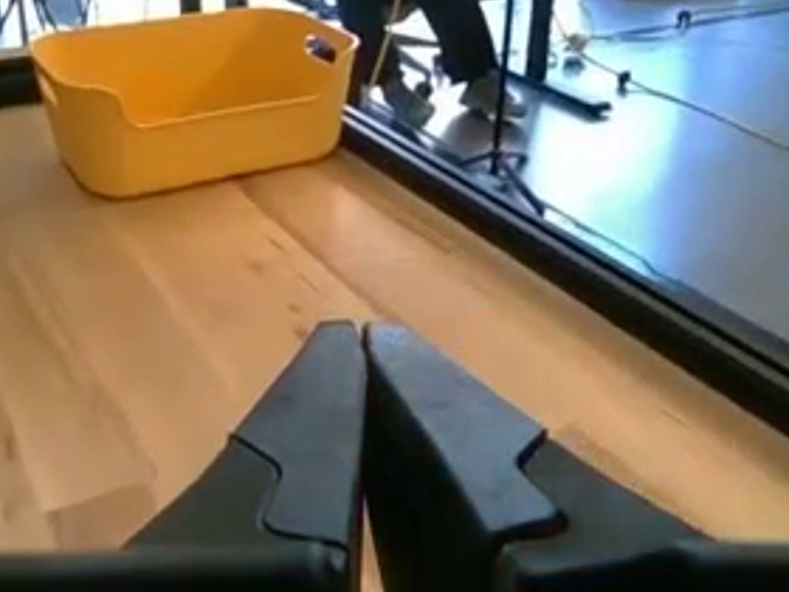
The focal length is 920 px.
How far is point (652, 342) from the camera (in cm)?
42.0
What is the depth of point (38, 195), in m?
0.584
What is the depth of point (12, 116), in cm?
72.4
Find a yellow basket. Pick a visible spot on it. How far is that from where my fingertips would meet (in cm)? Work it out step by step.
Where the fingertips would meet: pixel (377, 362), depth ≈ 10.9 cm
Yellow basket: pixel (178, 85), depth ≈ 68.7 cm
Ahead = object depth − fingertip depth = 68.7 − 10.9 = 57.8 cm
Right of the fingertips ≈ -9.2 cm
Down from the fingertips ≈ -10.8 cm
Total distance = √(ahead² + right² + down²) = √(57.8² + (-9.2)² + (-10.8)²) = 59.5 cm
